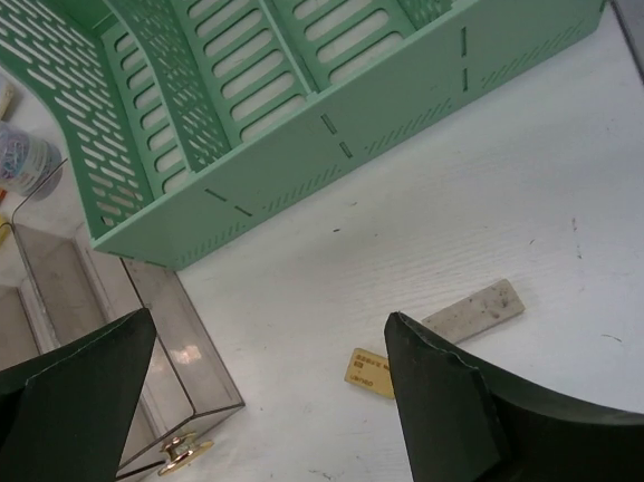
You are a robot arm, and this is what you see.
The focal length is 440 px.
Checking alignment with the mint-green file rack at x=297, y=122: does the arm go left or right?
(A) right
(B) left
A
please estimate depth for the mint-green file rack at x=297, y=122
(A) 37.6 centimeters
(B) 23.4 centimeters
B
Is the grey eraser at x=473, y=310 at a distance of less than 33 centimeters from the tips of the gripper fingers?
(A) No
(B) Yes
B
